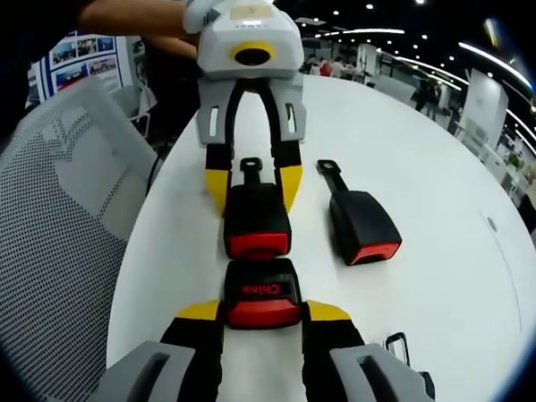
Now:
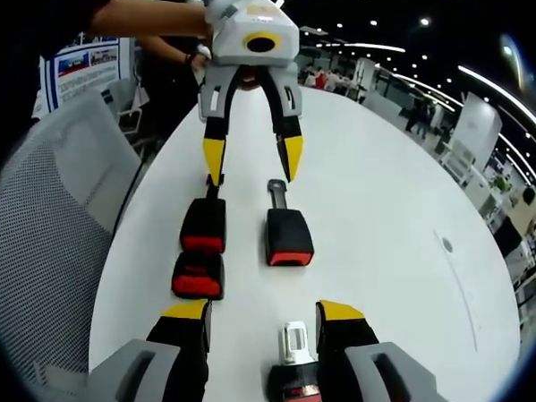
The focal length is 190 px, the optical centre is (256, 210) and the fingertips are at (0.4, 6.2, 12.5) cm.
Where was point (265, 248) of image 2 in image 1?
[337, 243]
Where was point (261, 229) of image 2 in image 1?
[327, 219]
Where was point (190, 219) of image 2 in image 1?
[231, 213]
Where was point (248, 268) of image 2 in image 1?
[322, 273]
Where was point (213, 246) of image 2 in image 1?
[273, 247]
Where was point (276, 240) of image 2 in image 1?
[360, 230]
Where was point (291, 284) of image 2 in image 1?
[378, 285]
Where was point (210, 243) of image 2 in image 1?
[269, 242]
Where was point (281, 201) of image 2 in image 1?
[337, 185]
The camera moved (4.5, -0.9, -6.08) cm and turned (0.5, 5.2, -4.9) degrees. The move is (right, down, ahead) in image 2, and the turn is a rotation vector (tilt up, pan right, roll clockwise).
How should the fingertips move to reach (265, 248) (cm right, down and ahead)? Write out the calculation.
In image 1: (337, 243)
Lens distortion: too large to triangulate
Depth by eye ≈ 22.0 cm
Right of the camera = (x - centre x) × depth / focal length = (265 - 256) × 22.0 / 190 = 1.0 cm
Down from the camera = (y - centre y) × depth / focal length = (248 - 210) × 22.0 / 190 = 4.4 cm
From the fingertips = (right, down, depth) - fingertips = (1.0, 4.4, 22.0) - (0.4, 6.2, 12.5) = (0.6, -1.8, 9.5) cm
Would the fingertips close on that exact spot? no
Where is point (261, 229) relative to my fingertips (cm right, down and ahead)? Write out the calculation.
In image 1: (327, 219)
Lens distortion: small
Corrected for the turn = (327, 219) rotated by (-0.5, -5.2, 4.9) degrees = (307, 226)
Shift in x = 307 - 261 = 46 px
Pixels from centre = 307 - 256 = 51 px
Depth = (focal length × move right - pixels from centre × move ahead) / shift = (190 × 4.5 - 51 × (-6.08)) / 46 = (855 - (-310.08)) / 46 = 1165.08 / 46 = 25.3 cm
Right of the camera = (x - centre x) × depth / focal length = (261 - 256) × 25.3 / 190 = 0.7 cm
Down from the camera = (y - centre y) × depth / focal length = (229 - 210) × 25.3 / 190 = 2.5 cm
From the fingertips = (right, down, depth) - fingertips = (0.7, 2.5, 25.3) - (0.4, 6.2, 12.5) = (0.3, -3.7, 12.8) cm
Would the fingertips close on that exact spot? no
